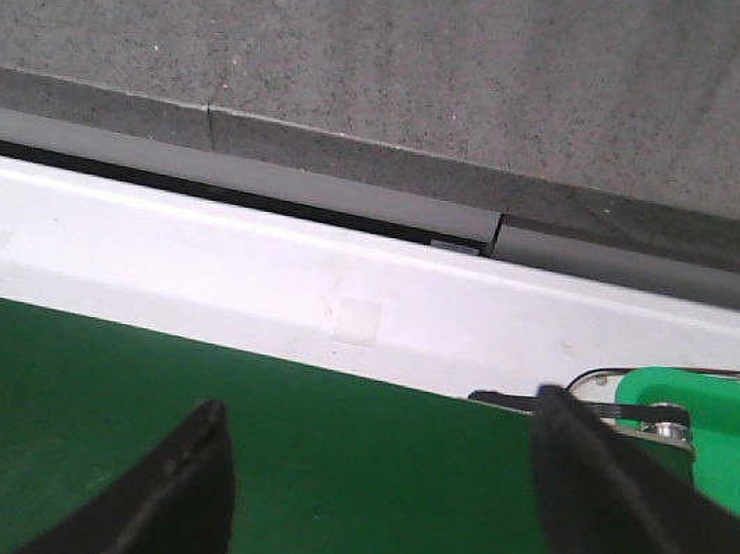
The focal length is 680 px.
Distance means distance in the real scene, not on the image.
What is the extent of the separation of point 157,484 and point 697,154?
510 millimetres

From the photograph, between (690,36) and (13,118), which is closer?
(13,118)

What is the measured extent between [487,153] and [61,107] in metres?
0.313

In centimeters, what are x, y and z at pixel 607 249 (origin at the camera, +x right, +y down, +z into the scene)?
(18.0, -2.1, 51.8)

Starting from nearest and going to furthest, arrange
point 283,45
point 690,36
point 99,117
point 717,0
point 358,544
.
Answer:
point 358,544 → point 99,117 → point 283,45 → point 690,36 → point 717,0

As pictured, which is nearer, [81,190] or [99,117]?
[99,117]

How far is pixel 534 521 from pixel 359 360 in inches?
6.55

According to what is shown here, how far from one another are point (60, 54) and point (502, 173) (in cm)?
33.3

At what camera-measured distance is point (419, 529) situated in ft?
1.072

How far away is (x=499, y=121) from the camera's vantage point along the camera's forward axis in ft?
1.659

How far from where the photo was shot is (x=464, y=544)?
1.063ft

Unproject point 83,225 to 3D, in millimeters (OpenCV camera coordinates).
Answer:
(-218, -40, 524)

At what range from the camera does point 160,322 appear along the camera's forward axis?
47.0cm

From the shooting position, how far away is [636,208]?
0.468m

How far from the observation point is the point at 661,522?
0.074m

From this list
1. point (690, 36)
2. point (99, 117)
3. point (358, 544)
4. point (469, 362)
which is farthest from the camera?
point (690, 36)

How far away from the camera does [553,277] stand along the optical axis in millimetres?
536

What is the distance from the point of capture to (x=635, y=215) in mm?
473

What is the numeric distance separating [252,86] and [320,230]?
121mm

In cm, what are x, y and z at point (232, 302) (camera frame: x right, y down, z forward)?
(-9.8, 1.8, 48.7)

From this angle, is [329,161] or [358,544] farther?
[329,161]

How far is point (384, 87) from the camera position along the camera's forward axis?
0.519 m

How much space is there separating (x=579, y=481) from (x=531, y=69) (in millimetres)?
518
